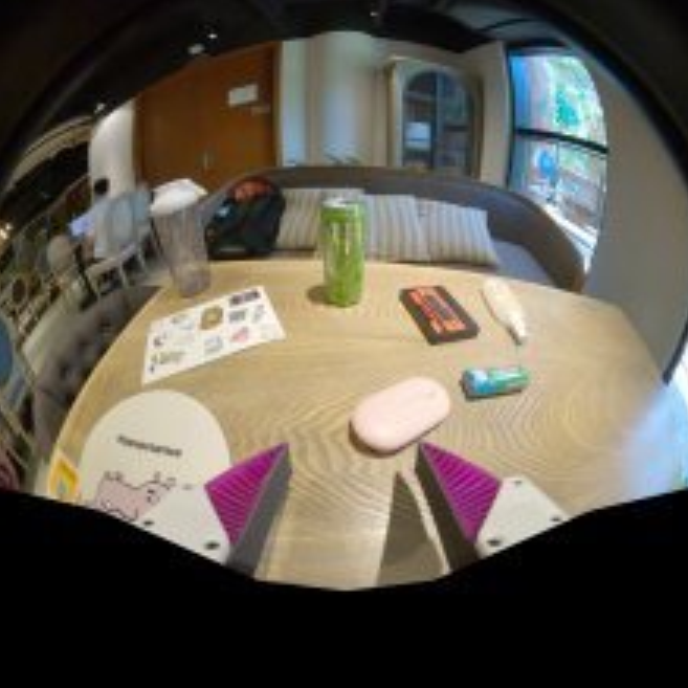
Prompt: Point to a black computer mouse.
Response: I can't see the black computer mouse here.

Prompt: Guess how far the printed white paper sheet located at (212, 331) is from the lens. Round it.
Response: 0.37 metres

Prompt: Please tell me the depth of the surface at (202, 300) as seen from the camera. Round it.
Response: 0.44 metres

